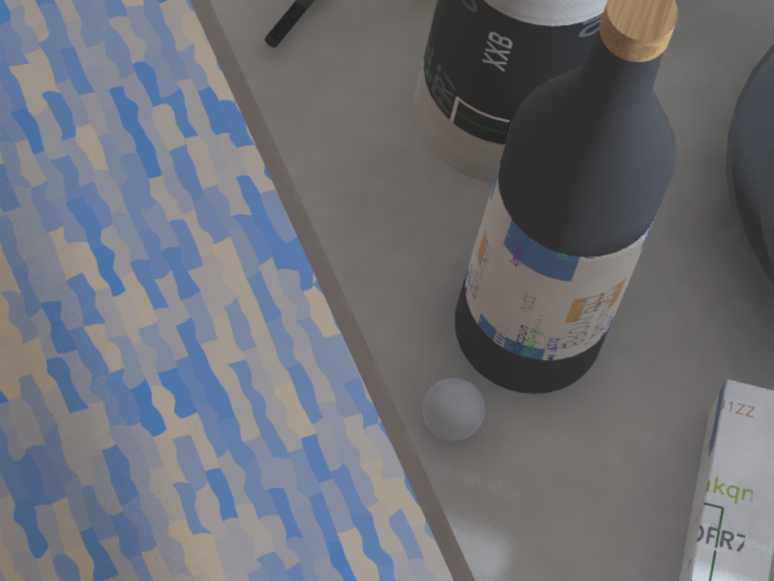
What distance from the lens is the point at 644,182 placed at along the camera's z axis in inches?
51.40

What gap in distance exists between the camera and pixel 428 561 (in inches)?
89.33

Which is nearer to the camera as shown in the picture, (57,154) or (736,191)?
(736,191)

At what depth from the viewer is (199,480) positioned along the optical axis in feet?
7.47

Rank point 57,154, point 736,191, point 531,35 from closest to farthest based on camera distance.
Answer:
point 531,35 → point 736,191 → point 57,154

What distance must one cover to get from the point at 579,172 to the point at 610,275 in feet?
0.29

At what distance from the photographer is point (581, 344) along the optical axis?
143.4 centimetres

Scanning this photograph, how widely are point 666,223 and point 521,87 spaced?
5.26 inches

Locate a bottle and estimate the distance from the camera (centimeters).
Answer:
(571, 208), 130.7 centimeters

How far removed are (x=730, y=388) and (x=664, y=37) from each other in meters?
0.28

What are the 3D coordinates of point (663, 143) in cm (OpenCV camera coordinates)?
(12.2, -6.5, 130.6)

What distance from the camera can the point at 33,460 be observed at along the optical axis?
2269 millimetres

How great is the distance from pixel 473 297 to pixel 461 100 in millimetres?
104

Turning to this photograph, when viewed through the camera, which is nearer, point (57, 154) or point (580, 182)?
point (580, 182)

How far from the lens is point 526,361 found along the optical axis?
1444 mm

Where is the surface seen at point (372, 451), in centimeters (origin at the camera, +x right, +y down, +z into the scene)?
(-1.2, 12.6, 230.4)

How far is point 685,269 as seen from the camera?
4.977 feet

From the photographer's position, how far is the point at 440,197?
1.52m
